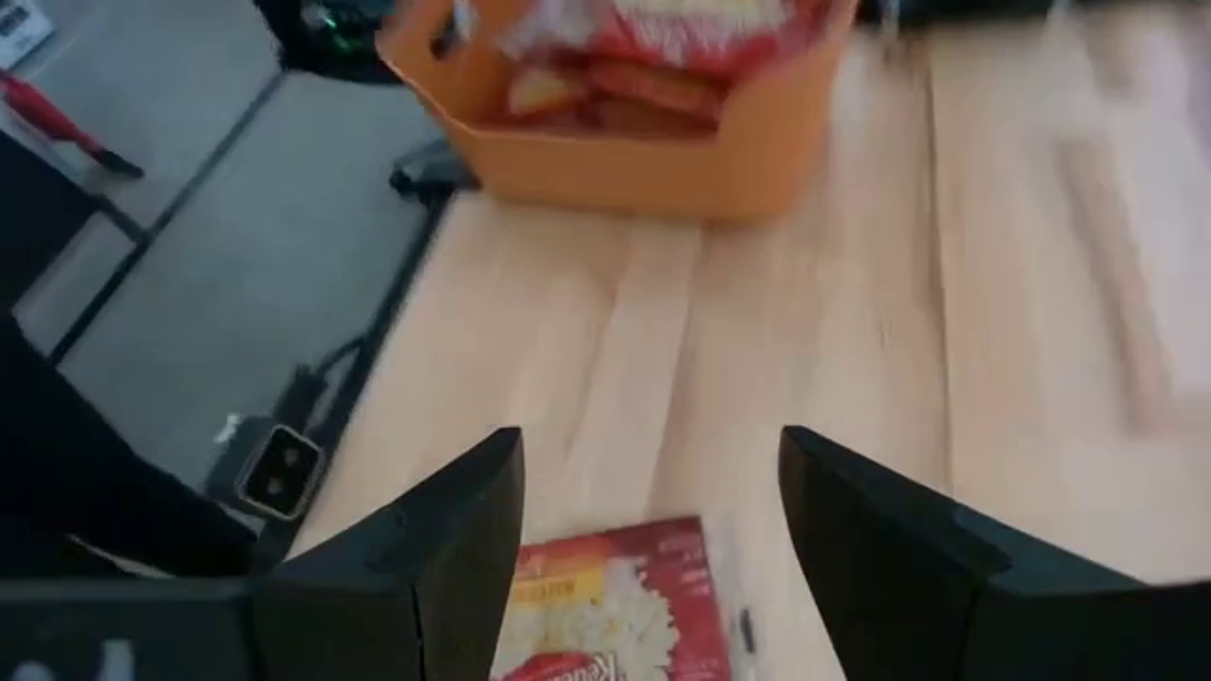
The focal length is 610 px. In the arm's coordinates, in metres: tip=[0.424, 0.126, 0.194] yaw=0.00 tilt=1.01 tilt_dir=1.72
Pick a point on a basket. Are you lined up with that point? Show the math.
Basket: pixel (729, 176)
Where the gripper would land if lowered vertically: (727, 643)
Error right in the image ~ 0.033 m
Error up in the image ~ 0.232 m
Image right, in the arm's axes = (cos(yaw), sin(yaw)) = (cos(0.00), sin(0.00)) = (1.000, 0.000)
Image up, in the arm's axes = (-sin(yaw), cos(yaw)) = (0.000, 1.000)
Move = error right * image right + error up * image up = 0.033 * (1.000, 0.000) + 0.232 * (0.000, 1.000) = (0.033, 0.232) m
Goal = tip + move = (0.424, 0.126) + (0.033, 0.232) = (0.457, 0.358) m
Distance to move = sqrt(0.033**2 + 0.232**2) = 0.234 m
Lined up (within 0.02 m)? 0.234 >= 0.02, so no
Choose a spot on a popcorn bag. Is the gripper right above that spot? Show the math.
Popcorn bag: pixel (612, 613)
Where the gripper would land if lowered vertically: (727, 643)
Error right in the image ~ -0.049 m
Error up in the image ~ 0.014 m
Image right, in the arm's axes = (cos(yaw), sin(yaw)) = (cos(0.00), sin(0.00)) = (1.000, 0.000)
Image up, in the arm's axes = (-sin(yaw), cos(yaw)) = (0.000, 1.000)
Move = error right * image right + error up * image up = -0.049 * (1.000, 0.000) + 0.014 * (0.000, 1.000) = (-0.049, 0.014) m
Goal = tip + move = (0.424, 0.126) + (-0.049, 0.014) = (0.375, 0.140) m
Distance to move = sqrt((-0.049)**2 + 0.014**2) = 0.051 m
Lined up (within 0.02 m)? 0.051 >= 0.02, so no
